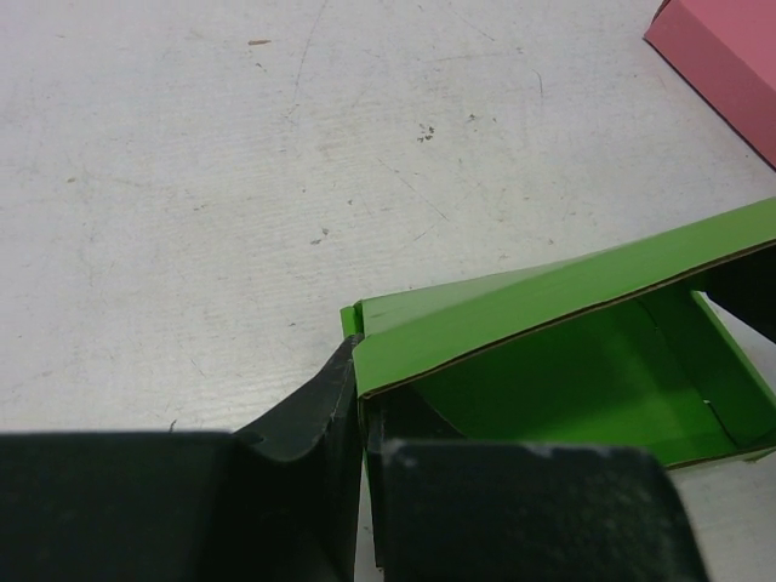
1. is the green paper box at (604, 348) on the right or left of the robot hand in this shot?
Right
2. In image coordinates, must the green paper box at (604, 348) move up or down to reach the smooth pink box at (718, 43)?
Up
3. In this wrist camera shot, should the smooth pink box at (718, 43) be moved to the right or to the left to line up with the gripper?
Left
